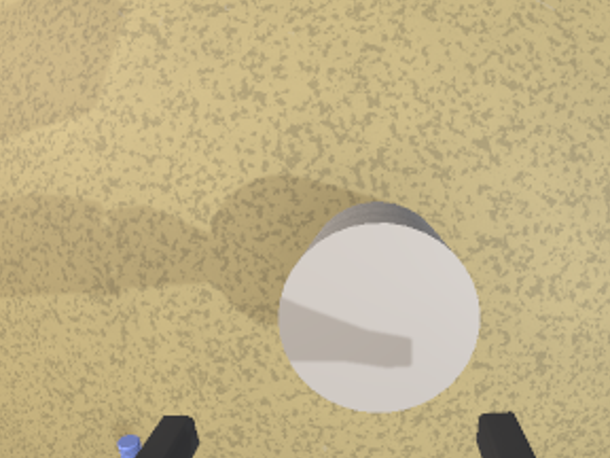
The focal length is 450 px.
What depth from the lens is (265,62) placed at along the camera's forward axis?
16.9 centimetres

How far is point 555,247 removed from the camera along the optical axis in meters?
0.163

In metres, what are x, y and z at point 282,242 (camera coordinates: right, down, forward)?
(-0.009, 0.005, 0.179)

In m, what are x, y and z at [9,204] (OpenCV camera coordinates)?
(-0.146, -0.020, 0.195)

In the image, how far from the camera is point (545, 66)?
153 millimetres

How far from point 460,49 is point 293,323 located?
0.118m

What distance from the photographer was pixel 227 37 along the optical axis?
0.170m

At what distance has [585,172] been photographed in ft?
0.513

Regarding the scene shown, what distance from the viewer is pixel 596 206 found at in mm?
157

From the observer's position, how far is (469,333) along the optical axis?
0.373 ft

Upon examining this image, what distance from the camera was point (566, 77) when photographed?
152 millimetres

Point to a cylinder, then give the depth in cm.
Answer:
(378, 310), 11.6 cm
